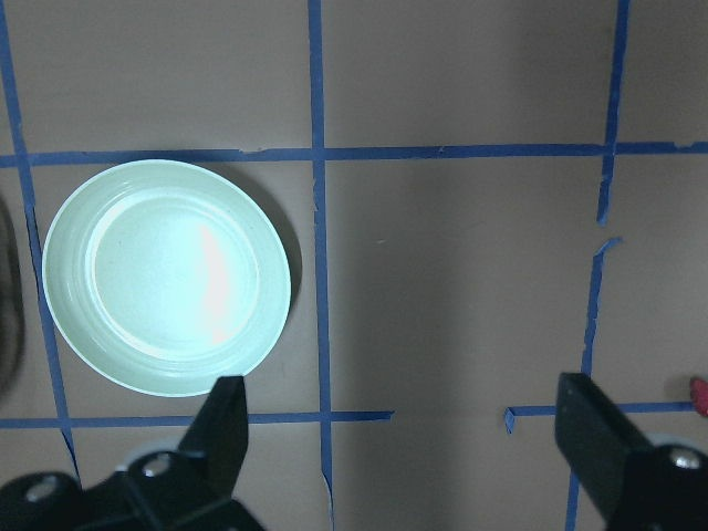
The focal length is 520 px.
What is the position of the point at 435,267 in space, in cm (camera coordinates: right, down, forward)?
(6.2, 0.3, 44.9)

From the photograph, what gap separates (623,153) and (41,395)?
0.553 metres

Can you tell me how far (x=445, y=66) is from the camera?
0.411m

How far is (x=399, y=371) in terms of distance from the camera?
47.1 centimetres

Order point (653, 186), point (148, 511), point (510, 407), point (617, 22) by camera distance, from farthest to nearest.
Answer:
1. point (510, 407)
2. point (653, 186)
3. point (617, 22)
4. point (148, 511)

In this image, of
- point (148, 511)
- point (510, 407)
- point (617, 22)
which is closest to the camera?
point (148, 511)

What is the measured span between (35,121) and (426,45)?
317 mm

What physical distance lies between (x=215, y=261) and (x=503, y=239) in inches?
9.74

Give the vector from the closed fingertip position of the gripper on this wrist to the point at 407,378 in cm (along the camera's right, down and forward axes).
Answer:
(2.9, 6.7, 31.4)

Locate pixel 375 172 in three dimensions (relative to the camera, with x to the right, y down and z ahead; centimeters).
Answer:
(1.0, -7.6, 42.9)

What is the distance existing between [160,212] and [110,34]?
0.463ft

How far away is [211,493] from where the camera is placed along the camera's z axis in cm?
9.5

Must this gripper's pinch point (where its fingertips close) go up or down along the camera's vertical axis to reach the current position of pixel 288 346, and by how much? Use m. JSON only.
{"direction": "down", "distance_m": 0.036}

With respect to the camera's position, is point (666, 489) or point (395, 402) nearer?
point (666, 489)

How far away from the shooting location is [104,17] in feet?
1.297

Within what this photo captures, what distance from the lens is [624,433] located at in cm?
11.3

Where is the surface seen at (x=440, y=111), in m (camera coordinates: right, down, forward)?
(0.063, -0.124, 0.419)

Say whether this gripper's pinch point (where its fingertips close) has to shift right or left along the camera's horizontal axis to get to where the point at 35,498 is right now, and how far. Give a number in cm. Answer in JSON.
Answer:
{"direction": "left", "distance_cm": 6.9}

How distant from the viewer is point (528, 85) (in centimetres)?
41.6

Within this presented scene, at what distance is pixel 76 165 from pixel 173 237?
0.313ft

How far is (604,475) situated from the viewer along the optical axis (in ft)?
0.385

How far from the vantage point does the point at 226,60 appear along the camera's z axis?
405 mm

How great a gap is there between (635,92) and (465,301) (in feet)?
0.724

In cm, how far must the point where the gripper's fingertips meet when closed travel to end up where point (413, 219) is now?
29.2

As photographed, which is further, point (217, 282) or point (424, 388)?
point (424, 388)

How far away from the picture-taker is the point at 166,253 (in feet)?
1.429

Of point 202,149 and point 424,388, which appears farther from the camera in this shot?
point 424,388
